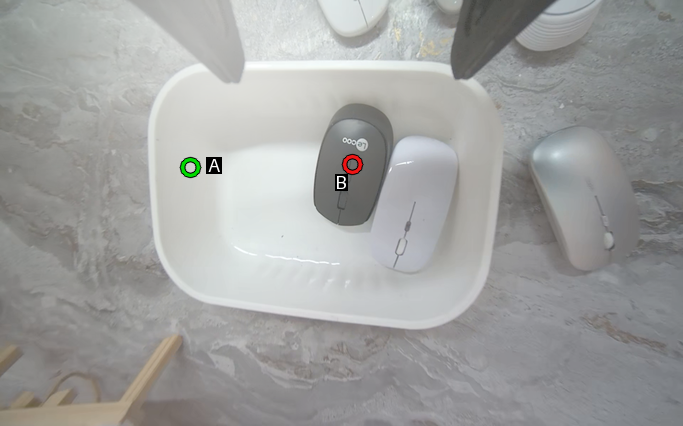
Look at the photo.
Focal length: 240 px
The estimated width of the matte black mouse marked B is 2.2 inches.
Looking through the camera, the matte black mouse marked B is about 7.5 inches away.
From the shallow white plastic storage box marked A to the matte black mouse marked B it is 5.5 inches.
